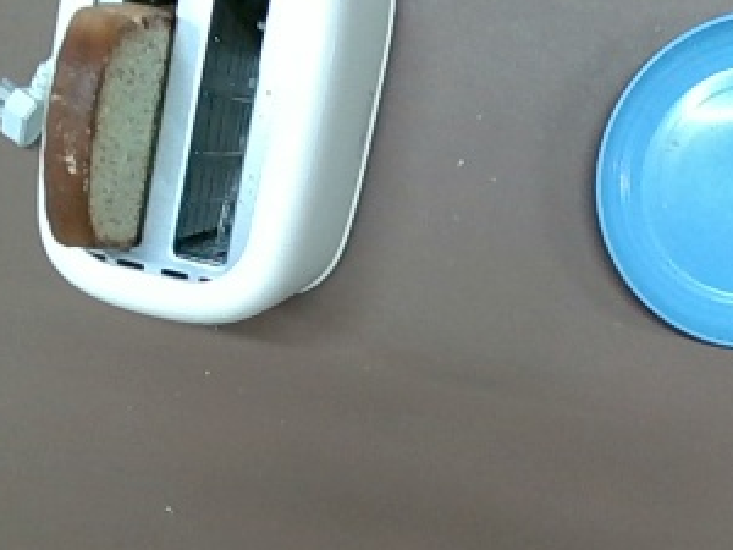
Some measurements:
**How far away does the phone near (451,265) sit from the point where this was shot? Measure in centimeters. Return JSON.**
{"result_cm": null}

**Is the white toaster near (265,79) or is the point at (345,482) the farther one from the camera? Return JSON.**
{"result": "point at (345,482)"}

